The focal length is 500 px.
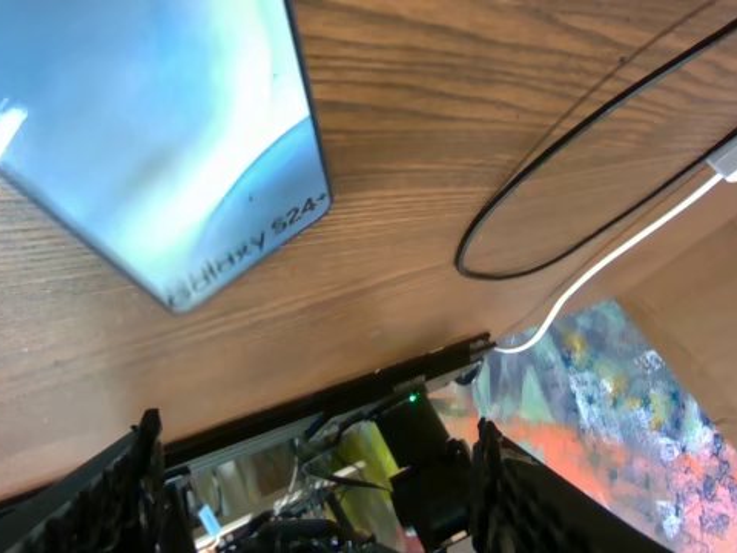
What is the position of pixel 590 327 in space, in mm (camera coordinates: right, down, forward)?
(413, 97, 975)

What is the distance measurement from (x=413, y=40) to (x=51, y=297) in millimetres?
151

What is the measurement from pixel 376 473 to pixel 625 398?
25.29 inches

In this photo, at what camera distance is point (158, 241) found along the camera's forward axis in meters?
0.162

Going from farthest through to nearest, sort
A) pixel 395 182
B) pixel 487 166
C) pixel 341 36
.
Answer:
pixel 487 166 > pixel 395 182 > pixel 341 36

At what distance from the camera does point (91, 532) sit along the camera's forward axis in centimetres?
6.8

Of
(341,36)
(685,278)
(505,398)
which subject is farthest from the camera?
(505,398)

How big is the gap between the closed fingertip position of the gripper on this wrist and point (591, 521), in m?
0.049

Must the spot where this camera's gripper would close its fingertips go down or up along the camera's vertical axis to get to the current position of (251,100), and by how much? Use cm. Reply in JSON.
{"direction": "up", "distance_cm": 8.1}

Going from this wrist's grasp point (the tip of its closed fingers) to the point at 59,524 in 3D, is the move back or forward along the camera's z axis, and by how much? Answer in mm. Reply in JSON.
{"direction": "back", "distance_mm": 37}

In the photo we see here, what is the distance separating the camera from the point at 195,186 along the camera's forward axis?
0.488 ft

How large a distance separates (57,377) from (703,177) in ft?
1.643

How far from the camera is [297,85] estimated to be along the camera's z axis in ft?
0.447

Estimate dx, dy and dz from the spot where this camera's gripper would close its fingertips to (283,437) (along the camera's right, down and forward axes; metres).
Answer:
(-0.070, 0.114, 0.361)

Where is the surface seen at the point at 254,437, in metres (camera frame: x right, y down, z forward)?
(-0.100, 0.139, 0.424)

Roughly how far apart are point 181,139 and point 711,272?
879 millimetres

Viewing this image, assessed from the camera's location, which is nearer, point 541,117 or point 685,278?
point 541,117

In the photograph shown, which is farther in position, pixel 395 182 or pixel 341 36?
pixel 395 182

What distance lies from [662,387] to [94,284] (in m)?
0.957

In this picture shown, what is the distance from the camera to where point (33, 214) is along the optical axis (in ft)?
0.444

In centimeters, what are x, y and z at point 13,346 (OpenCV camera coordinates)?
(-13.9, 2.7, 18.2)

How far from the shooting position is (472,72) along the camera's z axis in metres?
0.181

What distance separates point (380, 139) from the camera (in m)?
0.188

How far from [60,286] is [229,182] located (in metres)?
0.074

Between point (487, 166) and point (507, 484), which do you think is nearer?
point (507, 484)

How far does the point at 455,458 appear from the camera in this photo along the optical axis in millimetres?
458

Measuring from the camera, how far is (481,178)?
0.257 meters
